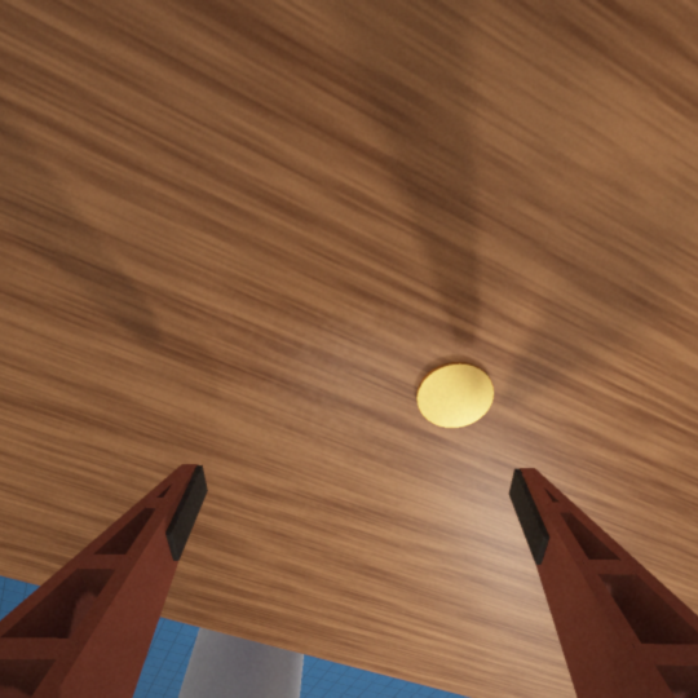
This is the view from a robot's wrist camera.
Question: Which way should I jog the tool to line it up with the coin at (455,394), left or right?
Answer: Right, as far as I can tell.

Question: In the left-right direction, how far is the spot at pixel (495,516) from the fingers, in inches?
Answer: For the spot at pixel (495,516): 2.1 in right.

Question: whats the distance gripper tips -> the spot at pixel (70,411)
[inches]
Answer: Estimated at 4.0 in.

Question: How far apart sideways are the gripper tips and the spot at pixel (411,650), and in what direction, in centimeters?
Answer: 2.6 cm right.

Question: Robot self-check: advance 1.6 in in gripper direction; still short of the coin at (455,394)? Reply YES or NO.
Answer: NO

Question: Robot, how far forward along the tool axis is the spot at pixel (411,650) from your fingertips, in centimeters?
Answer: Close to 2.8 cm.

